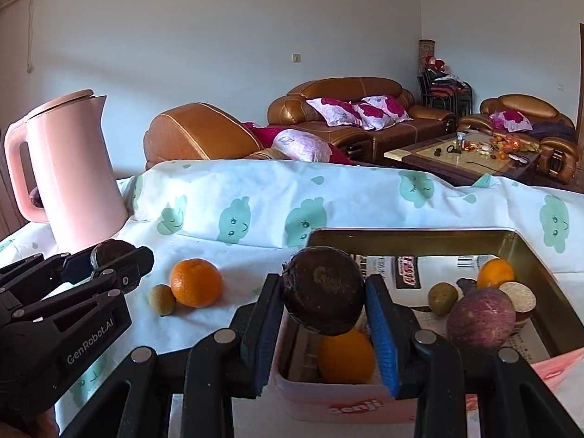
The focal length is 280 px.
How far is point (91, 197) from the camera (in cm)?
30.0
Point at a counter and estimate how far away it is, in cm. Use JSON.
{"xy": [250, 287], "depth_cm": 24.6}
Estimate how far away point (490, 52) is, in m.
3.160
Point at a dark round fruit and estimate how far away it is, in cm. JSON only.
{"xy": [324, 290], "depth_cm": 11.0}
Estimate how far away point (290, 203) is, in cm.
31.0
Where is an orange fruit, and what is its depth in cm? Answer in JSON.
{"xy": [346, 355], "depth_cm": 14.8}
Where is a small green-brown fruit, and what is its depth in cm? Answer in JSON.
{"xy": [443, 297], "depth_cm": 19.5}
